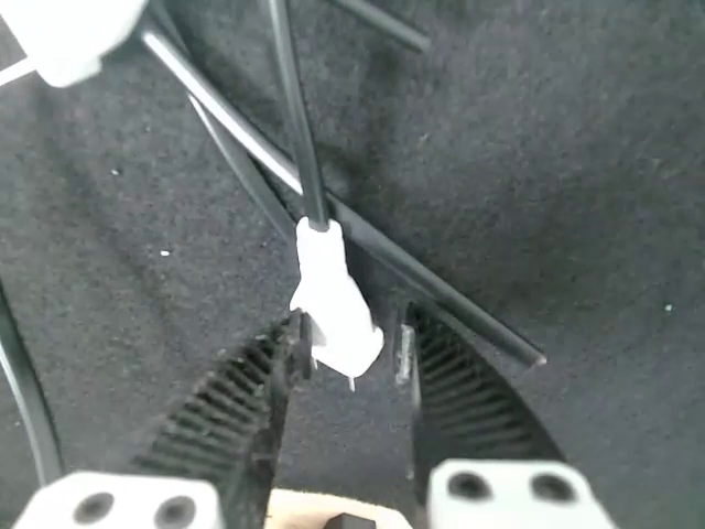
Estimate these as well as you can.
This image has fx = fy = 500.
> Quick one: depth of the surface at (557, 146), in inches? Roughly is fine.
roughly 4 in
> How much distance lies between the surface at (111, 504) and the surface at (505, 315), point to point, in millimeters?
roughly 94 mm
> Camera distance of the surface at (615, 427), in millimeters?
roughly 144 mm
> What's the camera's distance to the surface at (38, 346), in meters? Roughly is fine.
roughly 0.14 m
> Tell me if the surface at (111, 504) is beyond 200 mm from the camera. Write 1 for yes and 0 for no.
0
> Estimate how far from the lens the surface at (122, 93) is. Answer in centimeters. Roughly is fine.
roughly 10 cm
